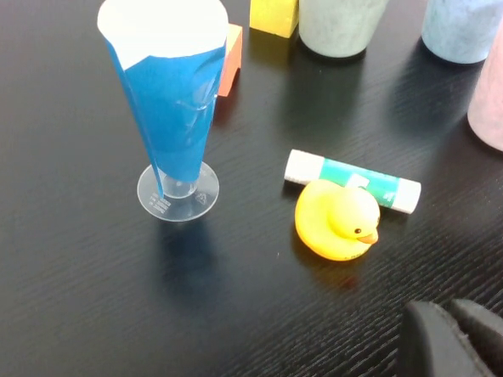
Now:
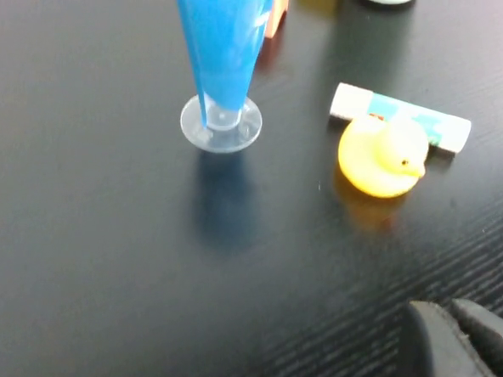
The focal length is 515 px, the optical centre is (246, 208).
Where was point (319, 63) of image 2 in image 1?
[273, 121]
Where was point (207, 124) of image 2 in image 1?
[164, 194]
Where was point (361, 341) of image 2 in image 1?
out of view
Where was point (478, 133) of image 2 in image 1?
[430, 187]
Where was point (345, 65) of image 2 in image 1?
[299, 122]
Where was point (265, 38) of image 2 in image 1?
[220, 98]
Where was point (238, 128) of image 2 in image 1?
[195, 196]
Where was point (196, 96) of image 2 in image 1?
[151, 167]
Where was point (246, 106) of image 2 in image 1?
[203, 172]
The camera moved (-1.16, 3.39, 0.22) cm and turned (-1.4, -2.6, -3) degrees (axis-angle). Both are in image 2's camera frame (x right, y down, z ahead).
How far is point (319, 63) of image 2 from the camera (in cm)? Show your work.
Match in image 1: (273, 121)
Lens distortion: small
With the camera's turn undone = (273, 121) rotated by (1.4, 2.6, 3) degrees = (302, 110)
Parallax in y = 110 − 63 = 47 px
Pixels from centre = 110 − 208 = -98 px
Depth = (focal length × move down − pixels from centre × move ahead) / parallax = (515 × 3.39 − (-98) × 0.22) / 47 = (1745.85 − (-21.56)) / 47 = 1767.41 / 47 = 37.6 cm
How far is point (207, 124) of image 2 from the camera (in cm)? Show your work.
Match in image 1: (164, 194)
Lens distortion: small
With the camera's turn undone = (164, 194) rotated by (1.4, 2.6, 3) degrees = (189, 178)
Parallax in y = 178 − 124 = 54 px
Pixels from centre = 178 − 208 = -30 px
Depth = (focal length × move down − pixels from centre × move ahead) / parallax = (515 × 3.39 − (-30) × 0.22) / 54 = (1745.85 − (-6.6)) / 54 = 1752.45 / 54 = 32.5 cm
